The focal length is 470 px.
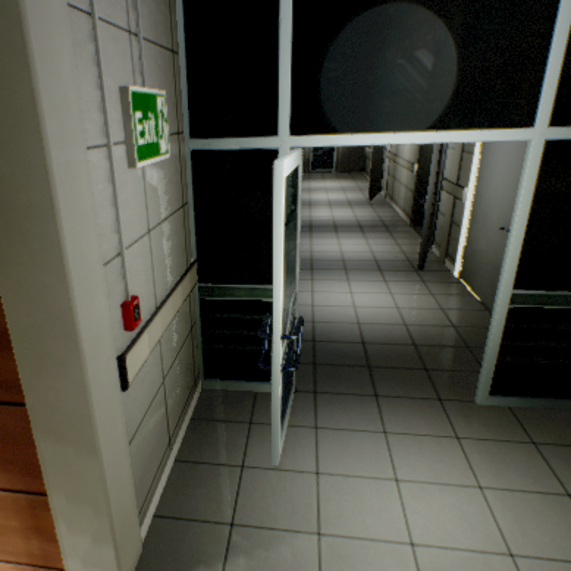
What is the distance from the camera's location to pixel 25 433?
6.20 ft

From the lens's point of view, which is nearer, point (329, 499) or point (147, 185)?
point (147, 185)

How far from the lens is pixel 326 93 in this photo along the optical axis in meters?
3.28

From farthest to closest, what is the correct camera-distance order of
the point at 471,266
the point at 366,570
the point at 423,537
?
1. the point at 471,266
2. the point at 423,537
3. the point at 366,570

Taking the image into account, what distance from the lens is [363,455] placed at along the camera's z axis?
10.8 feet

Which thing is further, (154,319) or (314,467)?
(314,467)

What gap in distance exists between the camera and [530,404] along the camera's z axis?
396 centimetres

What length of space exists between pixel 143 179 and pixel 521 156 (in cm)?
418

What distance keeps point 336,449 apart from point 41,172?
2.68 meters

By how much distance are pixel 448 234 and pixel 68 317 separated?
668 centimetres

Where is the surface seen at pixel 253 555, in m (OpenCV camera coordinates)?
(-0.18, 1.47, 2.46)

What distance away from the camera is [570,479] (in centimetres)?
320

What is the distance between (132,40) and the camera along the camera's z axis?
233 cm

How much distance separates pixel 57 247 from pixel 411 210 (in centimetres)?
912

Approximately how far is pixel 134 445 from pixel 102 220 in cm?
122

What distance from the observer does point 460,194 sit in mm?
6973

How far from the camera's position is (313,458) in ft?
10.6

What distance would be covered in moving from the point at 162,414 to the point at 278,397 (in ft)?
2.48

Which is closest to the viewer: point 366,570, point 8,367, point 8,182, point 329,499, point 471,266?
point 8,182

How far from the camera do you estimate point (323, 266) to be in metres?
7.49

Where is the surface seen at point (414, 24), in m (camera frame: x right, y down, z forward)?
(0.76, -1.58, 3.15)

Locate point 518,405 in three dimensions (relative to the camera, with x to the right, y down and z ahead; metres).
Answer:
(1.80, 0.97, 3.96)

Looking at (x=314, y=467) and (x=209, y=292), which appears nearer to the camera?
(x=314, y=467)
